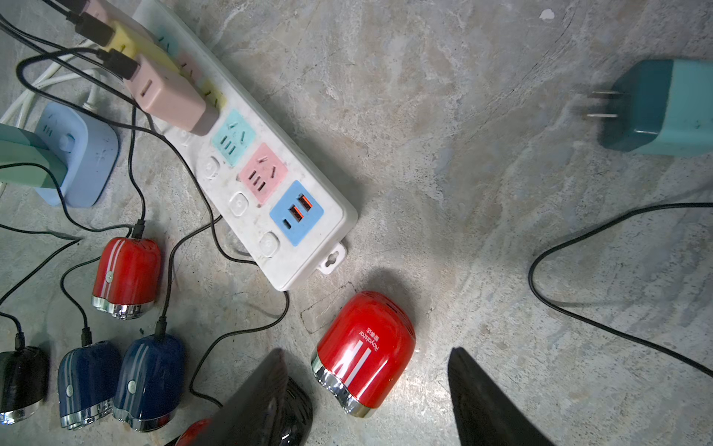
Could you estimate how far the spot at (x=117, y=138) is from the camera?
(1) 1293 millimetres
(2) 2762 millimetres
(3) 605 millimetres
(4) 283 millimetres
4
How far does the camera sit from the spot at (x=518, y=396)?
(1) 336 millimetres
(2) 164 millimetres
2
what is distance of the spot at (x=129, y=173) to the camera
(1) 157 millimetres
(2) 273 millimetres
2
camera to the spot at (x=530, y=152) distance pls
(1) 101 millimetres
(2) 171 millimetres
2
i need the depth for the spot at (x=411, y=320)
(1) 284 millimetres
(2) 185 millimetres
2
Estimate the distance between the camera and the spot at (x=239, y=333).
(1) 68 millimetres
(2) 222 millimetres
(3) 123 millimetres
2
